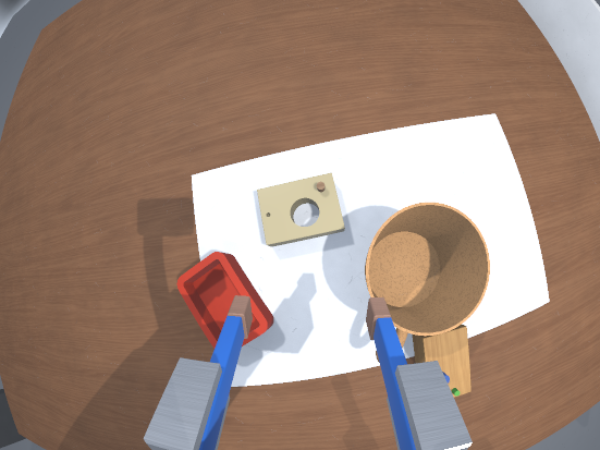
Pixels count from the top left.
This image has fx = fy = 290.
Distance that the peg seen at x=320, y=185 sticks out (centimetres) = 0.9
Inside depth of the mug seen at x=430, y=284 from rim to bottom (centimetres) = 8.7
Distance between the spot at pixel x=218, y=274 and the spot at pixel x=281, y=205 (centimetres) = 9.9
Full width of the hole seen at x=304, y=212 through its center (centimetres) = 2.8
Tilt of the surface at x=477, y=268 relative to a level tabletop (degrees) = 85
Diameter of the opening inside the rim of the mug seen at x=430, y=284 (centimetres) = 9.4
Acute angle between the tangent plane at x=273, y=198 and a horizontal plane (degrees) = 0
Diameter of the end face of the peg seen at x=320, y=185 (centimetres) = 0.8
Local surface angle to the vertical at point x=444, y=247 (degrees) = 6
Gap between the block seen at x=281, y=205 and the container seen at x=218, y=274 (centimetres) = 3.9
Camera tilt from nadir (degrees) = 11
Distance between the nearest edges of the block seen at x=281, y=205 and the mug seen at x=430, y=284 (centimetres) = 3.0
